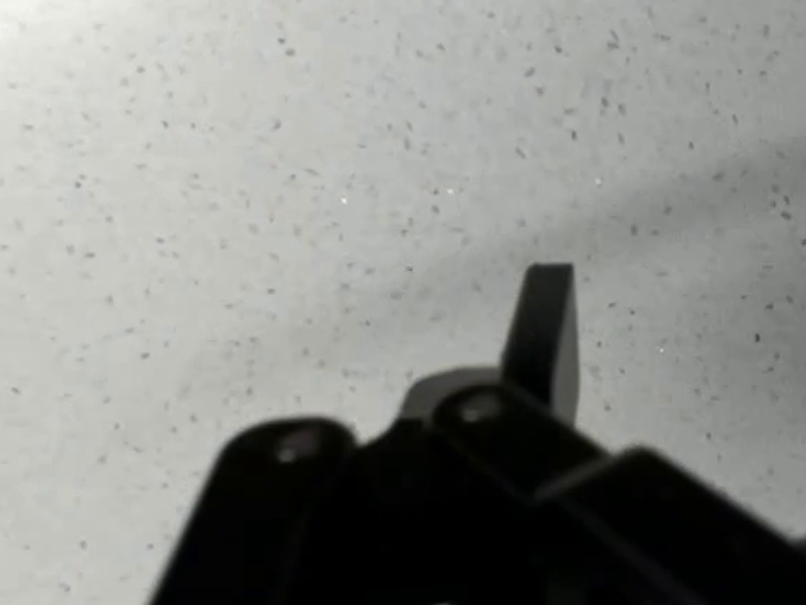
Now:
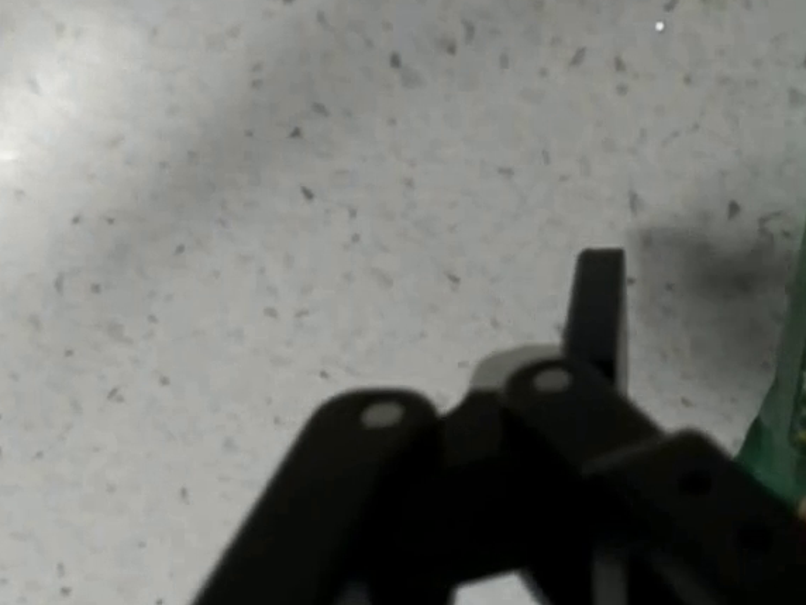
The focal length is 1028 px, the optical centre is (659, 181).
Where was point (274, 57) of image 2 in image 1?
[780, 266]
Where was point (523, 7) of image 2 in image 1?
out of view
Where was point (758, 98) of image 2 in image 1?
out of view
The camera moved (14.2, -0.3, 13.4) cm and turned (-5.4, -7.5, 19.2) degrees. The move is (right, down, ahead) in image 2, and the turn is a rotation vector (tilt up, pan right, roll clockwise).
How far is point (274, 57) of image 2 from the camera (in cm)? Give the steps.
In image 1: (780, 266)
Lens distortion: small
Corrected for the turn = (780, 266) rotated by (5.4, 7.5, -19.2) degrees = (922, 103)
Parallax in x = 922 - 274 = 648 px
Pixels from centre = 922 - 659 = 263 px
Depth = (focal length * move right - pixels from centre * move ahead) / parallax = (1028 * 14.2 - 263 * 13.4) / 648 = (14597.6 - 3524.2) / 648 = 11073.4 / 648 = 17.1 cm
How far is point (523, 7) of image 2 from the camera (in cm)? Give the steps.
In image 1: out of view, so can't triangulate
Estimated depth: about 16.2 cm
